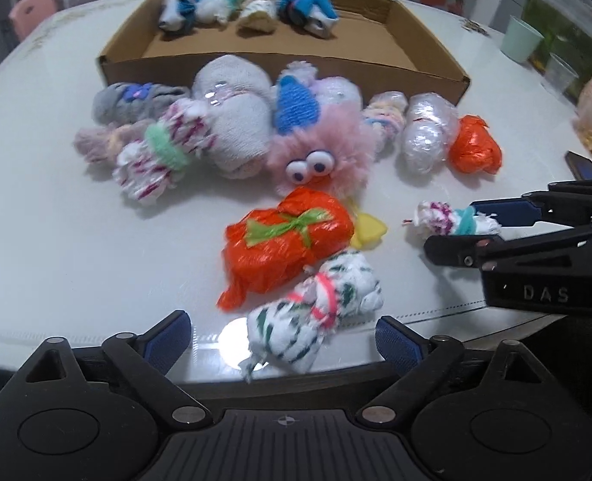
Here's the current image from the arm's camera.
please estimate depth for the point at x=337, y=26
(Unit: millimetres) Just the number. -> 339
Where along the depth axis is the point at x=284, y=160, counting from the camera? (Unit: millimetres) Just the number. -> 178
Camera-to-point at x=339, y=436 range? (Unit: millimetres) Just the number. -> 54
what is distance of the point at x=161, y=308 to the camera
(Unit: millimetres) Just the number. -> 156
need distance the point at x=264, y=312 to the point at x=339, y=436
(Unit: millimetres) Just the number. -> 85
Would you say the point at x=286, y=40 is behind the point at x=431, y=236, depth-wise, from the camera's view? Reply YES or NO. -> YES.
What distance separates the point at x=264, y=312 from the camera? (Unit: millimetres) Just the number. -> 136
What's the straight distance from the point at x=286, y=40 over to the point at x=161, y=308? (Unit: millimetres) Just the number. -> 297
